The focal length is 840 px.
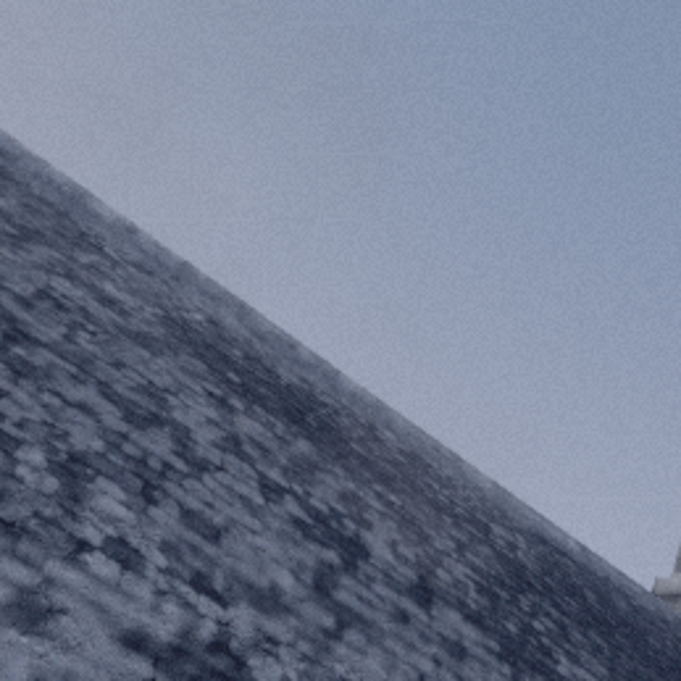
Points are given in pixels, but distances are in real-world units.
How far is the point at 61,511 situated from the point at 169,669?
1051 mm

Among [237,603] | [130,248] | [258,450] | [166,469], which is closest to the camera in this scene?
[237,603]

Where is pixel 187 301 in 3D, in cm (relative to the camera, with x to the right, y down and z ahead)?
(-134, -46, 862)

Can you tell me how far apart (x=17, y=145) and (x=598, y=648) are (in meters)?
7.19

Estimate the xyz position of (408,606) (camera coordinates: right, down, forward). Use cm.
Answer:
(61, 190, 697)

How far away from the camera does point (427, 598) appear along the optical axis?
7.22 m

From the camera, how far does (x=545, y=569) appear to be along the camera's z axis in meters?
9.09

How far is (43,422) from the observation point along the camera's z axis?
599cm

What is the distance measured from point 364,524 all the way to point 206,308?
264 cm

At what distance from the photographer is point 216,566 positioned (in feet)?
19.6

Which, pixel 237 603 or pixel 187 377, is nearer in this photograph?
pixel 237 603

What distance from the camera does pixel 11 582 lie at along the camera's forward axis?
496 cm

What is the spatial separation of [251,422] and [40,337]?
70.8 inches

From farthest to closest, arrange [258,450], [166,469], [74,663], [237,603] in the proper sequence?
1. [258,450]
2. [166,469]
3. [237,603]
4. [74,663]

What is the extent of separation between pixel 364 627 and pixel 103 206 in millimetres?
4644

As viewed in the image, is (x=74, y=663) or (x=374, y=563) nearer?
(x=74, y=663)

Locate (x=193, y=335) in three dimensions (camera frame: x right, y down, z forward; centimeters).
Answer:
(-121, -13, 818)

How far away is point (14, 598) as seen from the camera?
4.91 m

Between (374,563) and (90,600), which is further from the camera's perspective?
(374,563)

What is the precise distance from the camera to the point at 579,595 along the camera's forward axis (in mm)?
9134

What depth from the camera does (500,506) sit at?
9.59 metres

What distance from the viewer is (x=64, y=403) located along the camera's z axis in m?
6.26

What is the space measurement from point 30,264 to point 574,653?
5.69m
